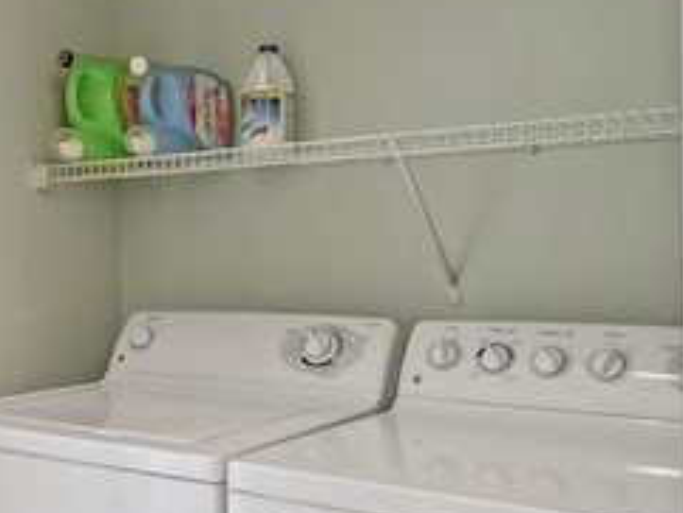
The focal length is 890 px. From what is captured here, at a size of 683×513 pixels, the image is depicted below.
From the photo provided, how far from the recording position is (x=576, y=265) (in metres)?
1.82

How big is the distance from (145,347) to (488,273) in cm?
83

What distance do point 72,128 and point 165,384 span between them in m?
0.64

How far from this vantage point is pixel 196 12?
7.32 feet

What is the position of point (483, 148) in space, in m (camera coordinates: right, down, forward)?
(0.28, -0.22, 1.88)

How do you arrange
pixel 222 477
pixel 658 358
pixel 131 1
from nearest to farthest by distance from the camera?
1. pixel 222 477
2. pixel 658 358
3. pixel 131 1

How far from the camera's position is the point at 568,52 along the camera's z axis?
183cm

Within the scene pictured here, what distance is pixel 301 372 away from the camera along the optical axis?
1.90 meters

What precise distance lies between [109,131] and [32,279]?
395 mm

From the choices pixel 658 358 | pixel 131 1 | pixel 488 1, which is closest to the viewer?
pixel 658 358

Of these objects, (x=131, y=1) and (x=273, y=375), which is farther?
(x=131, y=1)

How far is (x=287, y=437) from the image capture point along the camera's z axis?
152 cm

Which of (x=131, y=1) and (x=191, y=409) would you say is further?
(x=131, y=1)

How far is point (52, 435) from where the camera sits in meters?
1.50

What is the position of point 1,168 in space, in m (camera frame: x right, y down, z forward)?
(-0.78, -0.20, 1.96)

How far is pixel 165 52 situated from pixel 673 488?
5.25ft

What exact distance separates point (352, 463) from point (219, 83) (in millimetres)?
1125

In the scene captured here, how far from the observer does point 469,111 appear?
1.93 metres

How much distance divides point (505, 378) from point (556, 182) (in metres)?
0.41

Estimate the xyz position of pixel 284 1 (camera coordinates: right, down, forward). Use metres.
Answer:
(-0.14, -0.61, 2.13)

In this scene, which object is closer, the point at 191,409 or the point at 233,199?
the point at 191,409

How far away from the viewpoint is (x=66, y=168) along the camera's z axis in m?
2.05

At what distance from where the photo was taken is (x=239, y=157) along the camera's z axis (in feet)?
6.37
